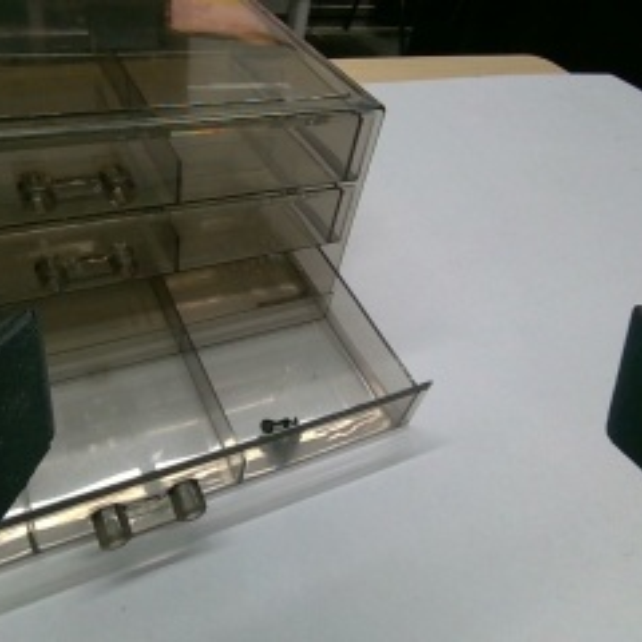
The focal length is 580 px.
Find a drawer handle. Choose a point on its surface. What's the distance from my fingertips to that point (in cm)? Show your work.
Where the fingertips would meet: at (341, 359), depth ~ 11.4 cm
Drawer handle: at (44, 191), depth ~ 18.1 cm
Ahead = object depth - fingertip depth = 18.1 - 11.4 = 6.7 cm
Right of the fingertips ~ -8.7 cm
Down from the fingertips ~ -4.8 cm
Total distance = sqrt(ahead**2 + right**2 + down**2) = sqrt(6.7**2 + (-8.7)**2 + (-4.8)**2) = 12.0 cm
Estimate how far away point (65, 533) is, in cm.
18.6
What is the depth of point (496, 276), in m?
0.330
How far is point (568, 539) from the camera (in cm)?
22.4
